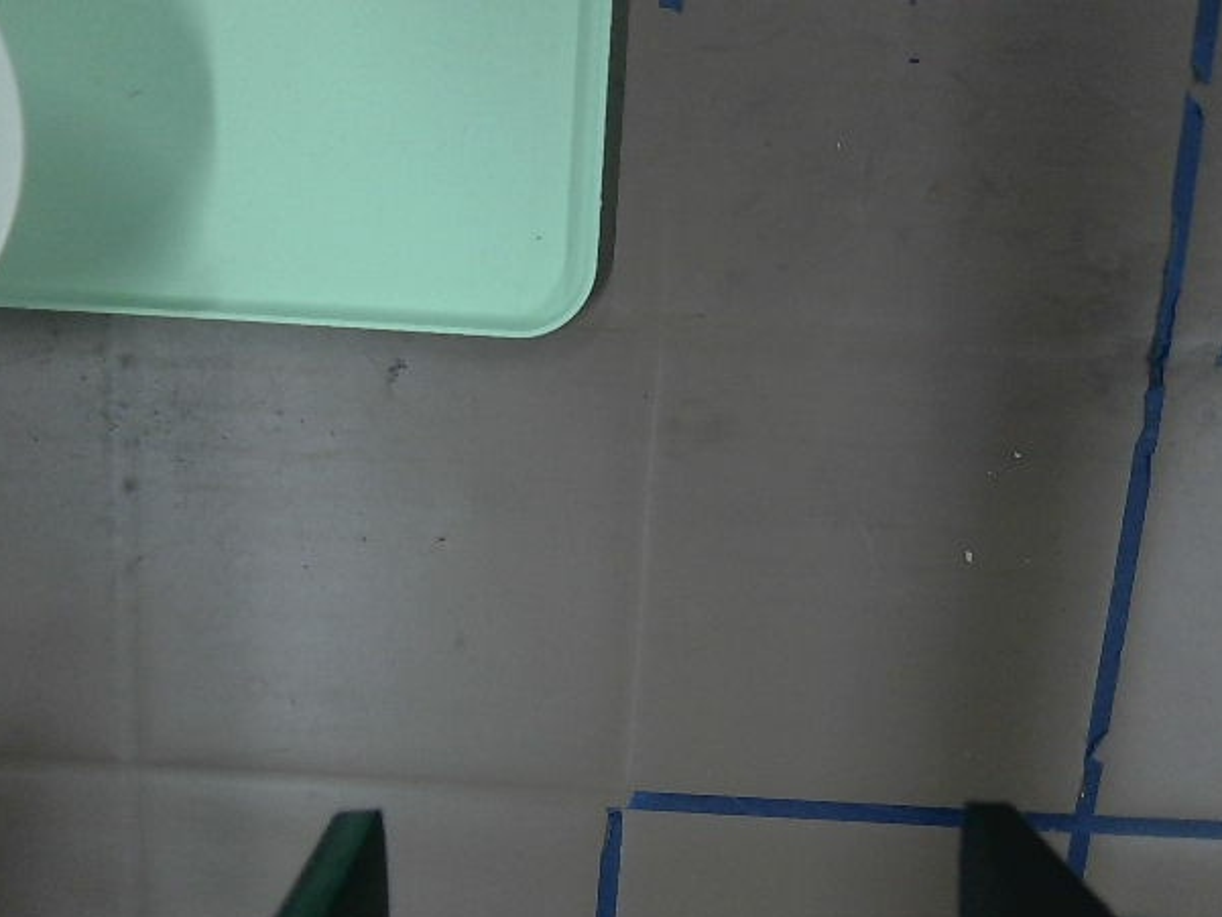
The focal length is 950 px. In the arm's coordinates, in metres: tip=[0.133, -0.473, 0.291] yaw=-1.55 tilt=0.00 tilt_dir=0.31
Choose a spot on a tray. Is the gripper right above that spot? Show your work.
Tray: at (371, 163)
Where the gripper would land: (625, 542)
Error right in the image ≈ -0.110 m
Error up in the image ≈ 0.176 m
Image right, in the arm's axes = (cos(yaw), sin(yaw)) = (cos(-1.55), sin(-1.55)) = (0.021, -1.000)
Image up, in the arm's axes = (-sin(yaw), cos(yaw)) = (1.000, 0.021)
Move = error right × image right + error up × image up = -0.110 × (0.021, -1.000) + 0.176 × (1.000, 0.021) = (0.174, 0.114) m
Goal = tip + move = (0.133, -0.473) + (0.174, 0.114) = (0.307, -0.359) m
Length of the move = √(0.174² + 0.114²) = 0.208 m
Lined up (within 0.02 m)? 0.208 ≥ 0.02, so no
